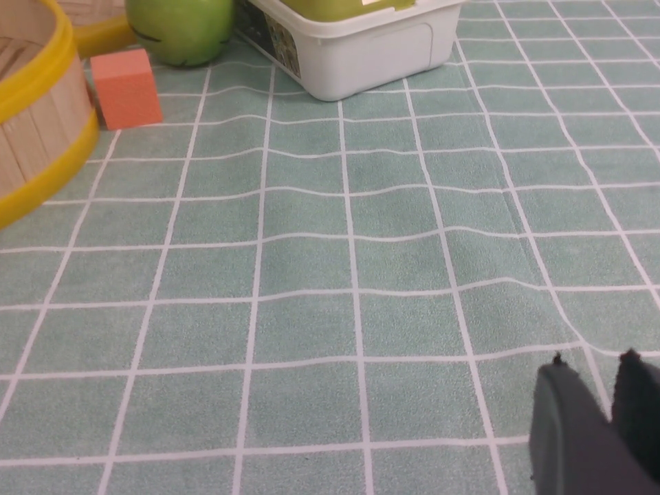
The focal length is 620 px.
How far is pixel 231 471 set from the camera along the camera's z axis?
0.23 metres

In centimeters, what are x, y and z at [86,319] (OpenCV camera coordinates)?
(-10.9, 3.2, 28.4)

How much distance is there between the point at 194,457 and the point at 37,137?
20.0cm

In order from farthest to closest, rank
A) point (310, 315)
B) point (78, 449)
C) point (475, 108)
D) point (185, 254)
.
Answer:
1. point (475, 108)
2. point (185, 254)
3. point (310, 315)
4. point (78, 449)

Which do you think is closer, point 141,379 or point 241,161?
point 141,379

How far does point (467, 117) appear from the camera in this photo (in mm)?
406

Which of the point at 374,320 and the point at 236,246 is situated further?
the point at 236,246

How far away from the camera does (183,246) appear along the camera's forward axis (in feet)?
1.05

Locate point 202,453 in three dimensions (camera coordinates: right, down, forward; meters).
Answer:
(-0.047, 0.077, 0.233)

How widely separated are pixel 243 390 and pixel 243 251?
8.4cm

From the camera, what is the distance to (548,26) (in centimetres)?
50.6

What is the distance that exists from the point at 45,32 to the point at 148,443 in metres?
0.30

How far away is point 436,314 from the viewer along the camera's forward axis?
28.0cm

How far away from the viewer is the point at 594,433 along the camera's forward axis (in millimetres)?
86

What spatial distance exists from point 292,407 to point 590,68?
13.71 inches

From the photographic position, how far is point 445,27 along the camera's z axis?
429 mm

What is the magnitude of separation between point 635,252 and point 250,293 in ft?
0.63

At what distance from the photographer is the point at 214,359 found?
0.27m

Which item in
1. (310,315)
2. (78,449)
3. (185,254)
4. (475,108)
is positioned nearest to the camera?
(78,449)

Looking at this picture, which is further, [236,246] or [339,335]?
[236,246]

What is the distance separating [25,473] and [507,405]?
0.598 feet

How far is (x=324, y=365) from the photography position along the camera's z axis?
0.857 feet

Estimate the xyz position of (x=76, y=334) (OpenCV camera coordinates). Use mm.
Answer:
(-111, 38, 278)
